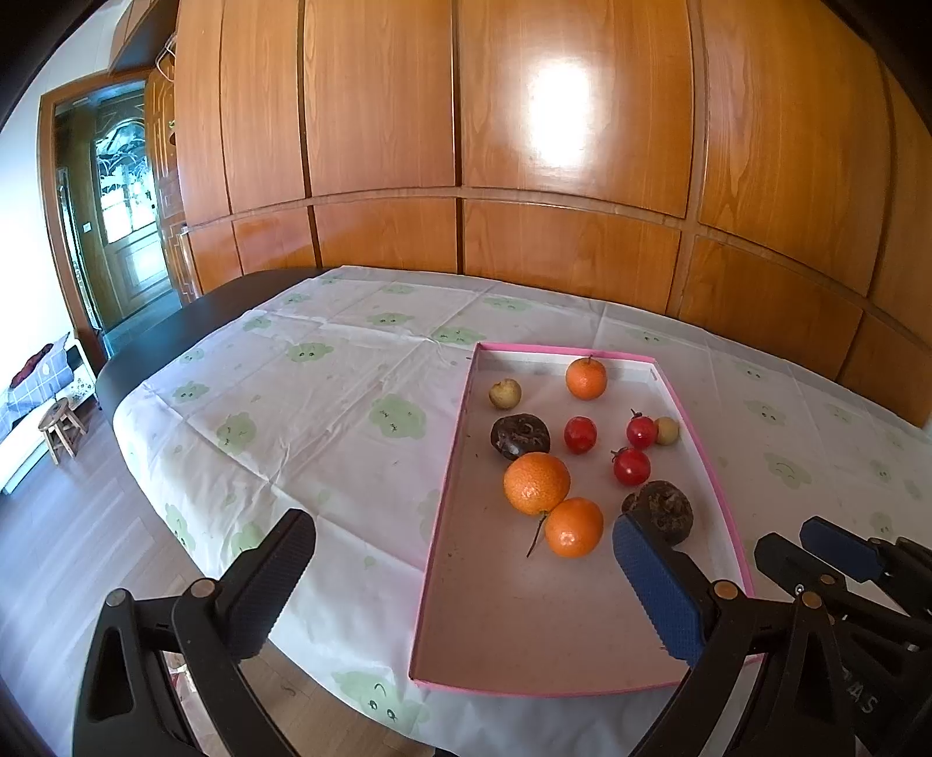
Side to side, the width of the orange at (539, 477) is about 3.9 centimetres.
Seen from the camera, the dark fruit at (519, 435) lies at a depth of 24.6 centimetres.
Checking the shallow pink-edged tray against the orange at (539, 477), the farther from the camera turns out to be the orange.
